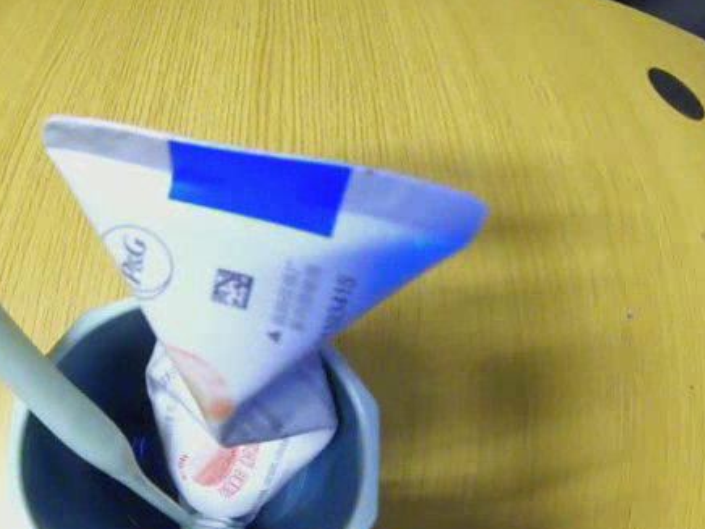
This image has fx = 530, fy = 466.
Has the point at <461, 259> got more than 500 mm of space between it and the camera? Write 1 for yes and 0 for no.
0
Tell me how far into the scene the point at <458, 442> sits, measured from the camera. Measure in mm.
202 mm.
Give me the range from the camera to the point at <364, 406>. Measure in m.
0.103 m.
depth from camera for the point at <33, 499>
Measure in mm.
81 mm.
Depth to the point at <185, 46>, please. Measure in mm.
278 mm.
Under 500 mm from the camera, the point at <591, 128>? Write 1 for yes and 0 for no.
1
